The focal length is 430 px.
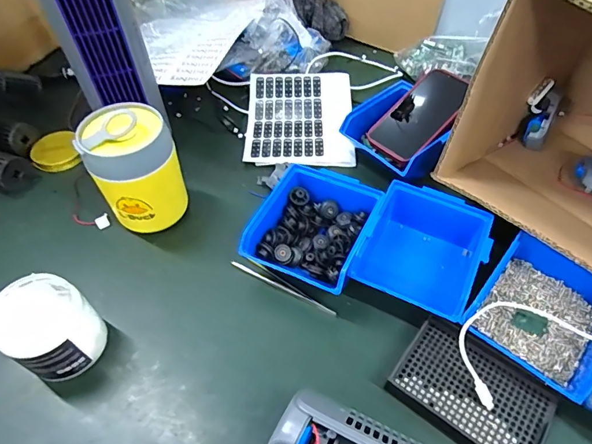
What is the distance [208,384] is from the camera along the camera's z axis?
16.53 inches

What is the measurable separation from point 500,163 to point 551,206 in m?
0.086

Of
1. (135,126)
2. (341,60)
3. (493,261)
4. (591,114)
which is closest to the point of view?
(493,261)

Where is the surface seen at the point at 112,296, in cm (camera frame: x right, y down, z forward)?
(-20.5, 8.3, 48.9)

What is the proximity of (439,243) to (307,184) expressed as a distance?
0.174 m

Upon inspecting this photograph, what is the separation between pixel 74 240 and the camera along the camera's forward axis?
0.532 metres

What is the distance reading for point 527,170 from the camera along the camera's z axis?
1.763ft

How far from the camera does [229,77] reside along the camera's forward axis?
70.1cm

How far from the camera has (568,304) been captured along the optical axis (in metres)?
0.426

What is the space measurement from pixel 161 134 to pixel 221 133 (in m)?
0.195

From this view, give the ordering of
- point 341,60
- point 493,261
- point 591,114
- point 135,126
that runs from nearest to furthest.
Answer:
point 493,261, point 135,126, point 591,114, point 341,60

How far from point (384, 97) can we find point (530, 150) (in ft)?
0.681

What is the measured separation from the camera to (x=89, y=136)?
45.7cm

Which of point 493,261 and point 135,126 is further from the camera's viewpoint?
point 135,126

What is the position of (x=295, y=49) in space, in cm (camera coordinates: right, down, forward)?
(-0.1, -29.0, 72.3)

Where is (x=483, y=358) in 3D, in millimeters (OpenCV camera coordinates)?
(179, 131, 400)

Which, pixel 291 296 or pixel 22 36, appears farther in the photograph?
pixel 22 36

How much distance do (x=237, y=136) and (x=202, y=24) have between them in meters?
0.228

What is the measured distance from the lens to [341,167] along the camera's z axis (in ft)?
1.939

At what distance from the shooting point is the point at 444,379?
398mm

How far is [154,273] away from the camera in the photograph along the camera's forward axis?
20.09 inches

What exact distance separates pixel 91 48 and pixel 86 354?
32.8cm

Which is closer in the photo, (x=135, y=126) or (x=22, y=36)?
(x=135, y=126)
